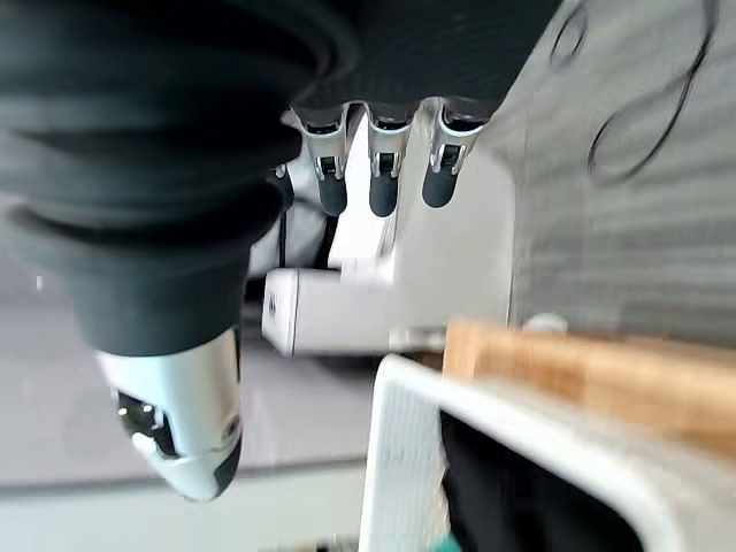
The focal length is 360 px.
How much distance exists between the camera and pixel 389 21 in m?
0.062

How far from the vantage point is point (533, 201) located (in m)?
0.931

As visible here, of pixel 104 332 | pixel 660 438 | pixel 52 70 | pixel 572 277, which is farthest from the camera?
pixel 572 277

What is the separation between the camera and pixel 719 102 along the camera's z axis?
0.602 m

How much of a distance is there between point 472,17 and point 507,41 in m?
0.012

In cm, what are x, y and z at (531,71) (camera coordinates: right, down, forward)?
(48.5, -58.7, 96.4)

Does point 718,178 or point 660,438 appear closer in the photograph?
point 660,438

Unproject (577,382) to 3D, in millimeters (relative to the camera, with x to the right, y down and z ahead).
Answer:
(212, 82, 337)

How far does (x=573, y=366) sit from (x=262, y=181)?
37.2 cm

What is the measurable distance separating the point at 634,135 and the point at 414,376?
751 mm

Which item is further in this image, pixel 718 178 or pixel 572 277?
pixel 572 277

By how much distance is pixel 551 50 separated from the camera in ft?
2.993

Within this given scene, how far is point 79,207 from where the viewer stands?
4.8 cm

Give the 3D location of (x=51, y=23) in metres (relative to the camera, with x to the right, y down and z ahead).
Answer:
(-0.029, -0.026, 0.035)

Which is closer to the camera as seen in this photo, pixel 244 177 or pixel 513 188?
pixel 244 177

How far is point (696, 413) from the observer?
248 millimetres

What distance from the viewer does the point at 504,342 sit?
42.9 centimetres

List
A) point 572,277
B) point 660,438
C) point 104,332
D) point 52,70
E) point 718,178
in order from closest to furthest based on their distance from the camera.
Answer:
point 52,70 < point 104,332 < point 660,438 < point 718,178 < point 572,277

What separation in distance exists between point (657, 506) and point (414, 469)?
25.9 centimetres

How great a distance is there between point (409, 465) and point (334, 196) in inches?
12.76

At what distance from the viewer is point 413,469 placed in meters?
0.396

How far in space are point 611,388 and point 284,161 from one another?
1.152ft

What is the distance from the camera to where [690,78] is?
0.643 meters
